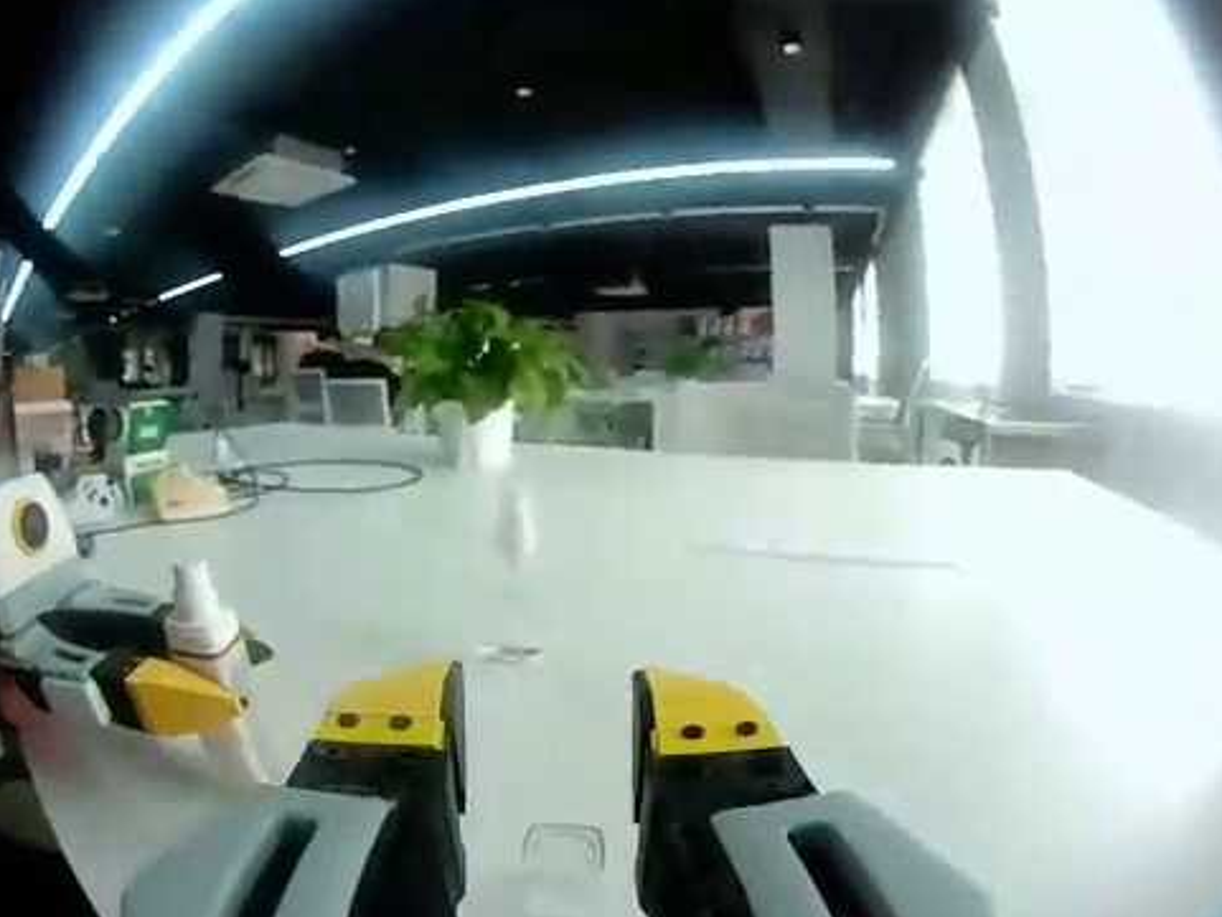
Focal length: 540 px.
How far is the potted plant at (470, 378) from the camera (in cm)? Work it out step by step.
Real span ≈ 26.5 cm
Edge pixels: (430, 410), (545, 322)
Apparent span = √((545 - 430)² + (410 - 322)²) = 145 px
Depth = focal length × real span / apparent span = 540 × 26.5 / 145 = 98.7 cm
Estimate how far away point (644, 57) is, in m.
2.497
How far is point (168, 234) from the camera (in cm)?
393.2
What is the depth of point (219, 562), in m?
0.445
